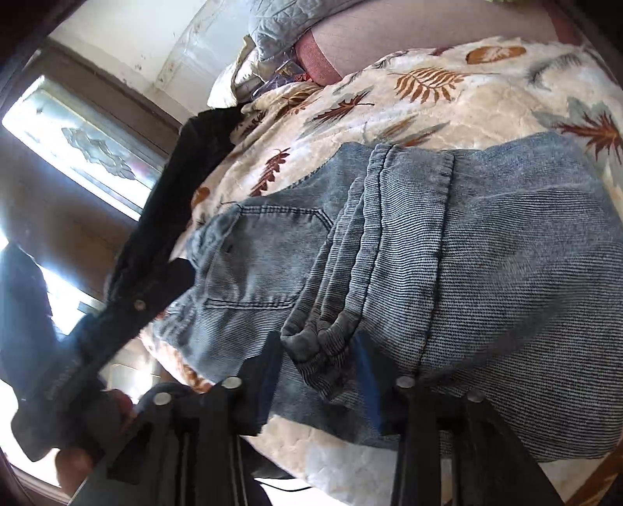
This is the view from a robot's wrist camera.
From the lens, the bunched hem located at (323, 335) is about 126 millimeters away.
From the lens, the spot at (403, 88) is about 250 millimeters away.
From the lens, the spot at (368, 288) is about 133 millimeters away.
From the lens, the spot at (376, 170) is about 155 millimeters away.
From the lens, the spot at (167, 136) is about 926 millimeters away.
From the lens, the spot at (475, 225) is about 105 millimeters away.
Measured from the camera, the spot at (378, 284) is 129 millimeters away.
